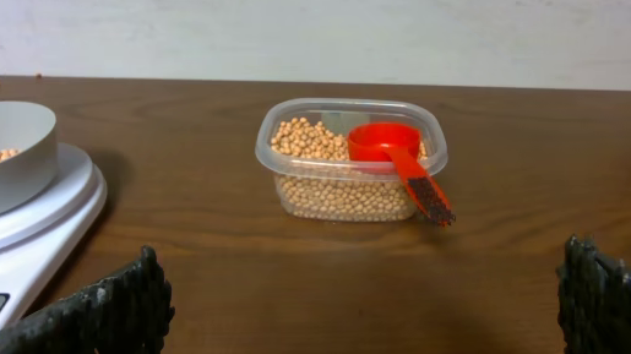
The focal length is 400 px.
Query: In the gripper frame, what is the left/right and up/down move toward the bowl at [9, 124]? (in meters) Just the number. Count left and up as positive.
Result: [+0.294, -0.050]
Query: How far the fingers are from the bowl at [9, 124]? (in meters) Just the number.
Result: 0.381
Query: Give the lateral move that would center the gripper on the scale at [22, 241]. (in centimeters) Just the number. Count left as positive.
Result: +23.9
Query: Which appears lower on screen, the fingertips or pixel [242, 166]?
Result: the fingertips
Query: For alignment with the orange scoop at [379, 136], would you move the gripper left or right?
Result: right
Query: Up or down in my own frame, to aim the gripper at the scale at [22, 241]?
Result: down
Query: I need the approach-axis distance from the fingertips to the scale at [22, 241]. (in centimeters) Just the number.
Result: 15.4
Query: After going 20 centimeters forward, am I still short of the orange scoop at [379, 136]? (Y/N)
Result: Y
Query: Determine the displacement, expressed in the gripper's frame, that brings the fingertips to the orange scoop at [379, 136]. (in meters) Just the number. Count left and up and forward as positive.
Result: [-0.020, -0.074, +0.267]
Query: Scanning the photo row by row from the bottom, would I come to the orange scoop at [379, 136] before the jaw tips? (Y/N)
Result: N
